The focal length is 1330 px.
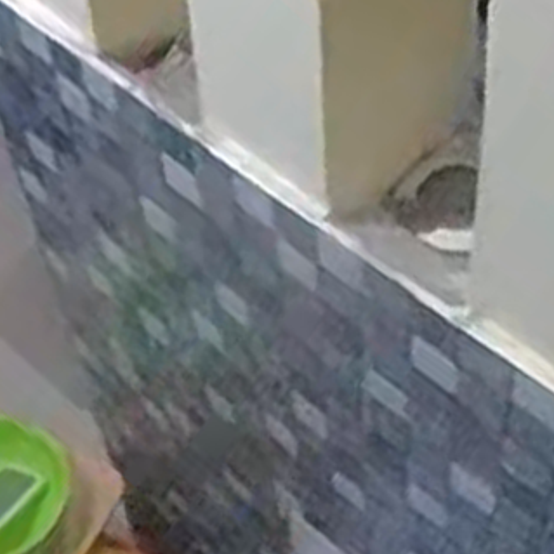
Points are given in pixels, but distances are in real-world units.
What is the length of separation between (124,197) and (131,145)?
96mm

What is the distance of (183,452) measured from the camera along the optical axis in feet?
4.86

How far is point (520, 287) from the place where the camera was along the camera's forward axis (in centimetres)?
85.3

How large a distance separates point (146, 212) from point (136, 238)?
0.235 feet

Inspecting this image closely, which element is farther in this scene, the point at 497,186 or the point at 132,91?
the point at 132,91

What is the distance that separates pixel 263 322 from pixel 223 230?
0.10 meters

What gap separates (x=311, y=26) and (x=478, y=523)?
0.44 metres

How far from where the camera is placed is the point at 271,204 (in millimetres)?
929

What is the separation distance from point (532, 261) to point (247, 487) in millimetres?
641

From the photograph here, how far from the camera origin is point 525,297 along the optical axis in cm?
85.1

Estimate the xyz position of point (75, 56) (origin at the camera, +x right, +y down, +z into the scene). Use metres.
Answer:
(-0.157, -0.172, 1.026)

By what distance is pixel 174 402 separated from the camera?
1387 millimetres

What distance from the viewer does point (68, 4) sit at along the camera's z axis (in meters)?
0.98

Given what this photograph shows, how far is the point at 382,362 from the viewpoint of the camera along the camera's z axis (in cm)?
96.6

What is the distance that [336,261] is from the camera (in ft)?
3.01

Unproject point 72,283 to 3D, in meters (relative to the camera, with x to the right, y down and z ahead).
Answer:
(-0.213, 0.007, 1.384)

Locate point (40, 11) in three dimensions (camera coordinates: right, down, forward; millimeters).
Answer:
(-183, -206, 1020)

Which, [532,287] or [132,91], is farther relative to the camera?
[132,91]

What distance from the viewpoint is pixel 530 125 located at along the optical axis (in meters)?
0.72

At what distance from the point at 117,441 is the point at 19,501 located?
21.1cm
